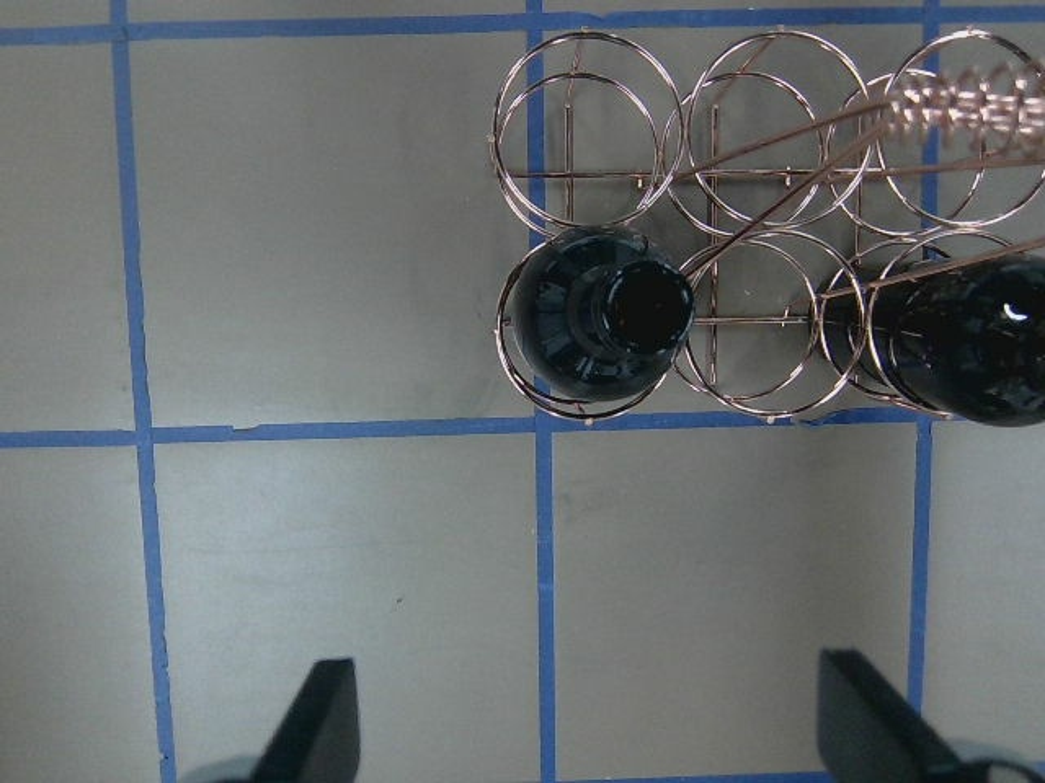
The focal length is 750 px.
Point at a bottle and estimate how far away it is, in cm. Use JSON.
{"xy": [600, 300], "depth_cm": 20.8}
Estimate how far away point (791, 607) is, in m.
0.480
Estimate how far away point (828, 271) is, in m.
0.460
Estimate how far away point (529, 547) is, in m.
0.473
